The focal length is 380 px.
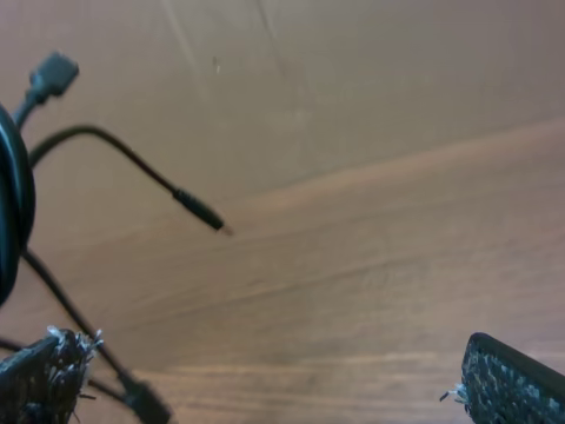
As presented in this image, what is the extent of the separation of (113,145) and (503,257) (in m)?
0.64

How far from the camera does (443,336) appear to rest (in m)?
0.29

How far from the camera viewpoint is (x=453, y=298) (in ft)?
1.05

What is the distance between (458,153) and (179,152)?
0.46 metres

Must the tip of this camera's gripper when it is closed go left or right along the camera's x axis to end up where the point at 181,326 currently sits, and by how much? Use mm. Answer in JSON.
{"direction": "left", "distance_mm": 112}

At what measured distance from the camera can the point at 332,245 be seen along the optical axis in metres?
0.46

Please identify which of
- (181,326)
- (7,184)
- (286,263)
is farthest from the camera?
(286,263)

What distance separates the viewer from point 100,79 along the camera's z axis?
65.5cm

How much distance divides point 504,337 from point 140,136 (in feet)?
2.08

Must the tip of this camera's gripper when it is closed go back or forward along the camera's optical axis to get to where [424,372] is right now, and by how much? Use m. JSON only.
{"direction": "forward", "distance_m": 0.179}

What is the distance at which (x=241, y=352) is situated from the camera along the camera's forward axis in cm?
35.9

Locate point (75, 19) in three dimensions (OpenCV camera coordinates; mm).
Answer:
(-337, -314, 613)

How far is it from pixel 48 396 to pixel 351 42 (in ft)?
1.82

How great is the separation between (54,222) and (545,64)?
960 mm

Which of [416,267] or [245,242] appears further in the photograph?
[245,242]

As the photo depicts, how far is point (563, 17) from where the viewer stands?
0.47 m

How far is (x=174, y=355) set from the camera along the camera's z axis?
15.42 inches

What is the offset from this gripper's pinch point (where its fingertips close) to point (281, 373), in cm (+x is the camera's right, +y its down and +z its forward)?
(0.1, 10.2, 22.6)

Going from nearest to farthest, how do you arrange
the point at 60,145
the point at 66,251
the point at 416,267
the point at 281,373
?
the point at 281,373 < the point at 416,267 < the point at 60,145 < the point at 66,251

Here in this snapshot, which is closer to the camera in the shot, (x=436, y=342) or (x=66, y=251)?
(x=436, y=342)

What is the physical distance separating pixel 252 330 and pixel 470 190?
0.29 metres

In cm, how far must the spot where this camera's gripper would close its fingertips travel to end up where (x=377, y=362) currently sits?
23.0

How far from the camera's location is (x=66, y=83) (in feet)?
0.48

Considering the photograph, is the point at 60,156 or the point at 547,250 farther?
the point at 60,156

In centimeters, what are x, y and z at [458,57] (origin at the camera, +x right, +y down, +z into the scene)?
(23.9, -21.0, 51.5)

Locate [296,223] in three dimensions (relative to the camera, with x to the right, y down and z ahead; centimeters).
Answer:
(1.9, 1.6, 53.6)

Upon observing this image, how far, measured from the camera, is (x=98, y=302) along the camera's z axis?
55.7 centimetres
